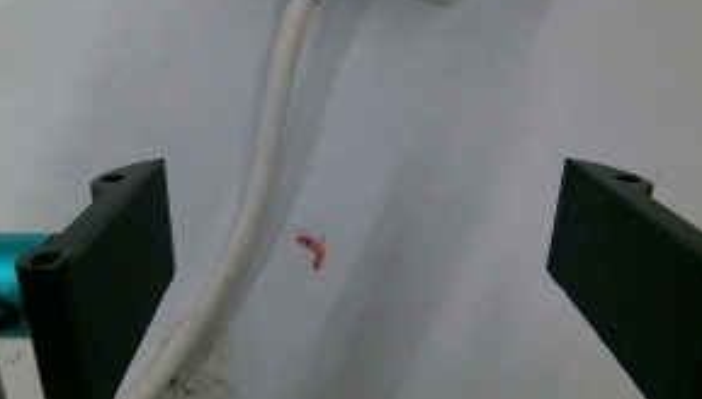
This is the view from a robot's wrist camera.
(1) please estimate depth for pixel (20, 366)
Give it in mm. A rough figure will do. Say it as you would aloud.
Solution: One hundred fifty-one millimetres.
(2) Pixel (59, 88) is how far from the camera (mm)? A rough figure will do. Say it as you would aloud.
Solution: One hundred fifty-three millimetres.
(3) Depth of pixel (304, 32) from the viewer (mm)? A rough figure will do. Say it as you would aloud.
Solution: One hundred forty-five millimetres.
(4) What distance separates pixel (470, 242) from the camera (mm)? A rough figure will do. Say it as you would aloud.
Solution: One hundred sixty-one millimetres.
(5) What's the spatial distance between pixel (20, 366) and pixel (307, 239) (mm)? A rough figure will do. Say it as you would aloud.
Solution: Ninety-three millimetres.
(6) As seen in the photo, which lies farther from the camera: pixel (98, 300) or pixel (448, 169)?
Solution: Pixel (448, 169).
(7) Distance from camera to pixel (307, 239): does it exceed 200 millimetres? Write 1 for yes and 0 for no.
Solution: 0
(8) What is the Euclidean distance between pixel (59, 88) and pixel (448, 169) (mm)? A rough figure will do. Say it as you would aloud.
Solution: One hundred twenty millimetres.
